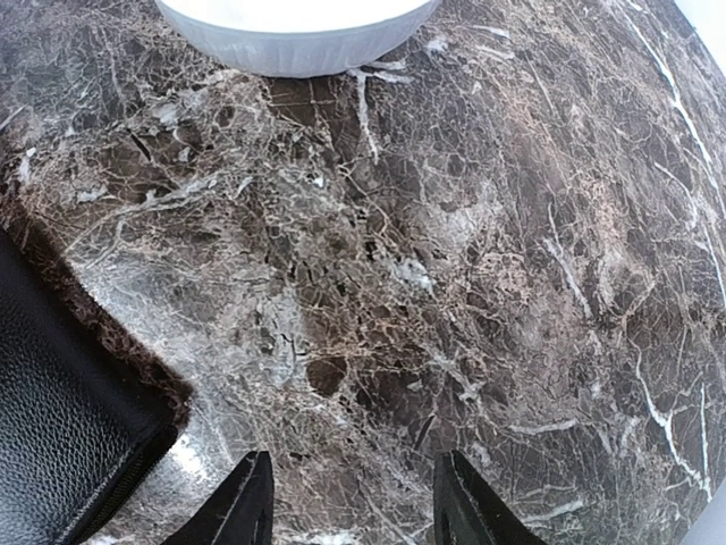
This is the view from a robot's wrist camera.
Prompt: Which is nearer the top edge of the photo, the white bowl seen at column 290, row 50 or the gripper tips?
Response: the white bowl seen at column 290, row 50

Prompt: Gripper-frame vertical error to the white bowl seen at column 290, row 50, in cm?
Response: 10.4 up

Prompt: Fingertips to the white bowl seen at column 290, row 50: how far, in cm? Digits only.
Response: 12.3

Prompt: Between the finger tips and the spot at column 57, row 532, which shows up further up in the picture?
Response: the finger tips

